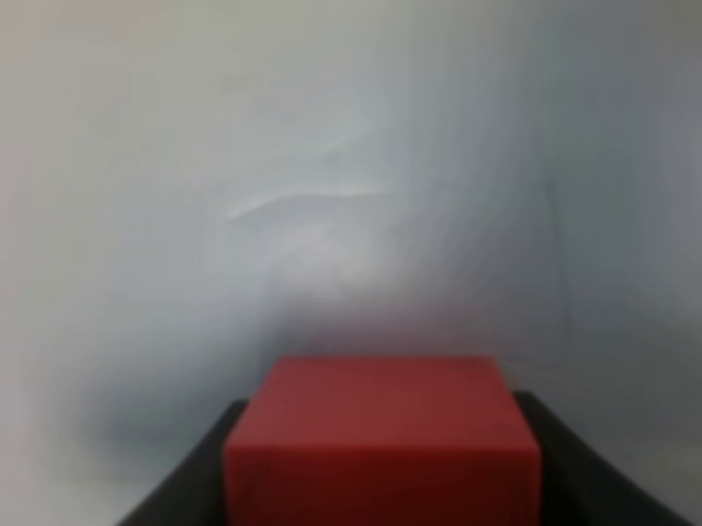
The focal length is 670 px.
The plain red cube at 385,434 — depth? (in inches)
about 4.1 in
